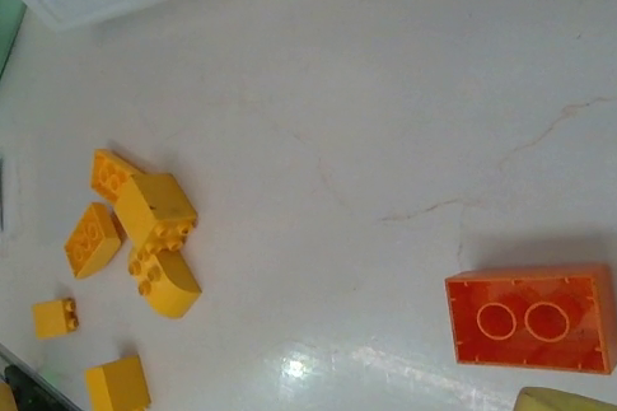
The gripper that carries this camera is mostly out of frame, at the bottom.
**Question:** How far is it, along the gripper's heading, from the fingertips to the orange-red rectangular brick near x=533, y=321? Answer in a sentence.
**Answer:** In the pointing direction, the distance still to close between the jaws and the orange-red rectangular brick near x=533, y=321 is 6.6 centimetres.

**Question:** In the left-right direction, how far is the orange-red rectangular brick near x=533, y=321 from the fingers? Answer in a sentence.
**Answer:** The arm's lateral step to align the jaws with the orange-red rectangular brick near x=533, y=321 is 9.0 centimetres right.

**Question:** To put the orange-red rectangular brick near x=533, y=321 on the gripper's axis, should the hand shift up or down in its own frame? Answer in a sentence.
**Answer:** To aim directly at the orange-red rectangular brick near x=533, y=321, the end effector must shift, in its own frame, down.

